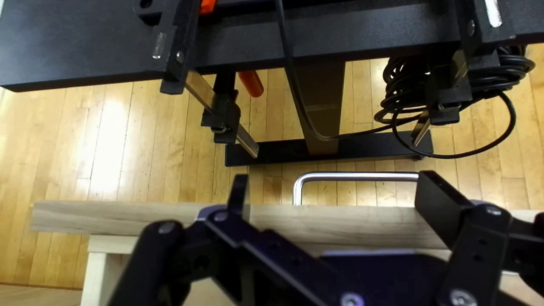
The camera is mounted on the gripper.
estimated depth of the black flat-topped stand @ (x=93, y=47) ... 256 mm
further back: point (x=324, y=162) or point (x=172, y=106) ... point (x=172, y=106)
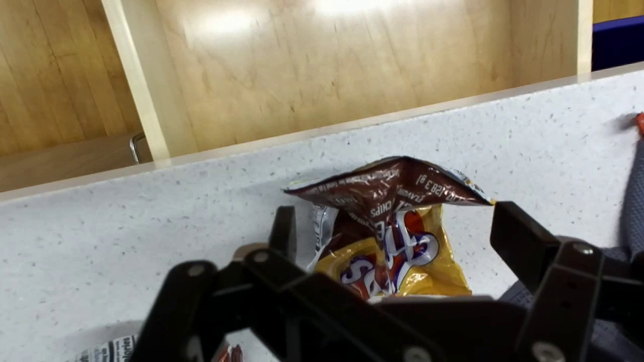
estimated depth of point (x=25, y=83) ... 943 mm
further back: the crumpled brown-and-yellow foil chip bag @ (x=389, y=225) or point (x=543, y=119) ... point (x=543, y=119)
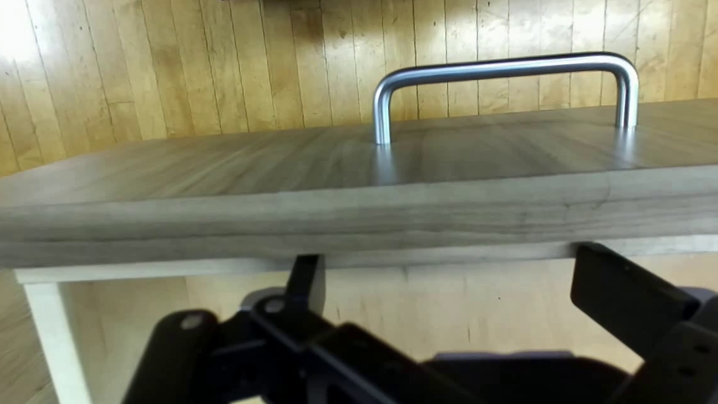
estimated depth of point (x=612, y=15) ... 805 mm
